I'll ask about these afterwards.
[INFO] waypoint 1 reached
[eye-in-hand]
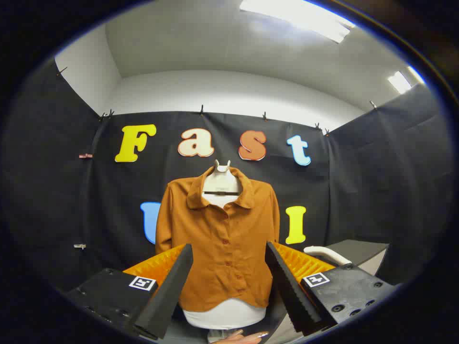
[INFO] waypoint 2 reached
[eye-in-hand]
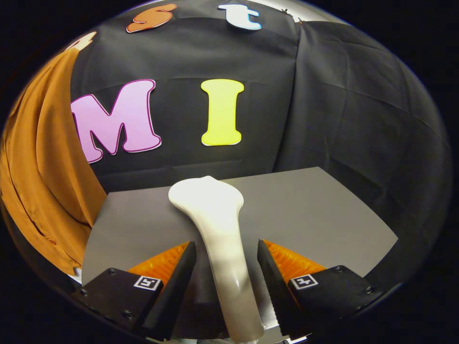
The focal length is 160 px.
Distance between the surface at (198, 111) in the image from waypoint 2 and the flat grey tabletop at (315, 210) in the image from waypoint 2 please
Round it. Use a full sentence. The distance from the surface at (198, 111) in the image from waypoint 2 to the flat grey tabletop at (315, 210) in the image from waypoint 2 is 53 centimeters.
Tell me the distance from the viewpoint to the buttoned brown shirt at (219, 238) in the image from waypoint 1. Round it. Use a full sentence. The camera's distance to the buttoned brown shirt at (219, 238) in the image from waypoint 1 comes out to 46 centimeters.
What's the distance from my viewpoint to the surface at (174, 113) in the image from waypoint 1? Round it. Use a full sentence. The depth of the surface at (174, 113) in the image from waypoint 1 is 108 centimeters.
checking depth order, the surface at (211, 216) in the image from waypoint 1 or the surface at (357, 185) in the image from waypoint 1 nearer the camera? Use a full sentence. Of the surface at (211, 216) in the image from waypoint 1 and the surface at (357, 185) in the image from waypoint 1, the one in front from the camera's view is the surface at (211, 216) in the image from waypoint 1.
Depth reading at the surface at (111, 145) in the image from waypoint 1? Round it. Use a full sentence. The surface at (111, 145) in the image from waypoint 1 is at a depth of 90 centimeters.
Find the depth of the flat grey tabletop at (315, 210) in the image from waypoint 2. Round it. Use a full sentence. From the lens, the flat grey tabletop at (315, 210) in the image from waypoint 2 is about 23 centimeters away.
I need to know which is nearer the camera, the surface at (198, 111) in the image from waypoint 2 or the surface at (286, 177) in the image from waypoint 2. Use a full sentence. Of the surface at (198, 111) in the image from waypoint 2 and the surface at (286, 177) in the image from waypoint 2, the lower depth value goes to the surface at (286, 177) in the image from waypoint 2.
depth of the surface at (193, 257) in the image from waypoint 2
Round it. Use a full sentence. The range from the camera to the surface at (193, 257) in the image from waypoint 2 is 13 centimeters.
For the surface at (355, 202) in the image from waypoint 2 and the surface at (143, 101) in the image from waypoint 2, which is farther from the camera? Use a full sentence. Between the surface at (355, 202) in the image from waypoint 2 and the surface at (143, 101) in the image from waypoint 2, the greater distance from the camera belongs to the surface at (143, 101) in the image from waypoint 2.
